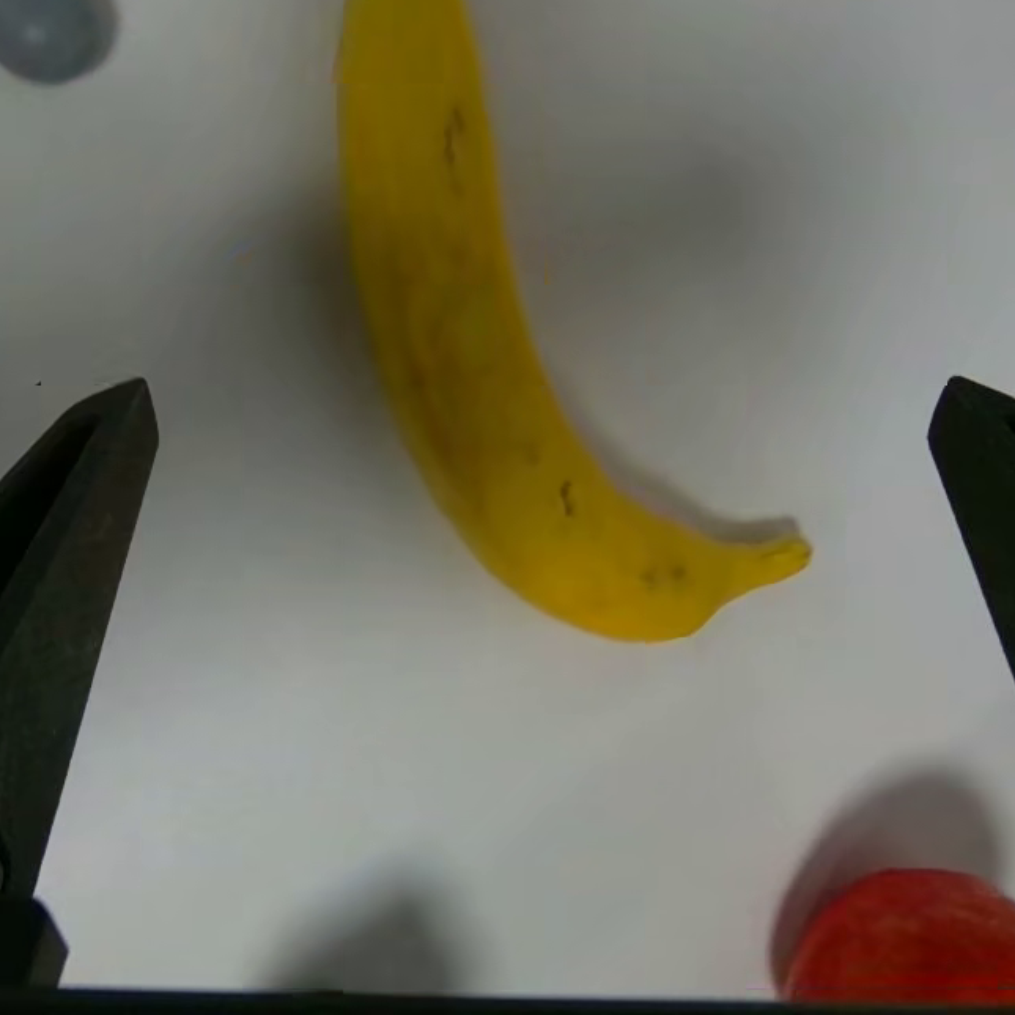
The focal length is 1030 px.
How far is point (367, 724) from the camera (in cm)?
27.8
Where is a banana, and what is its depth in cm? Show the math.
Pixel: (477, 356)
Edge pixels: (337, 59), (690, 634)
Size in pixels = √((690 − 337)² + (634 − 59)²) = 675 px
True size ≈ 17.5 cm
Depth = focal length × true size / size in pixels = 1030 × 17.5 / 675 = 26.7 cm
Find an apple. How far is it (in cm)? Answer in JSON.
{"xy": [932, 952], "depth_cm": 27.9}
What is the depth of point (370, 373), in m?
0.27
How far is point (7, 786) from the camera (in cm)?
8.7
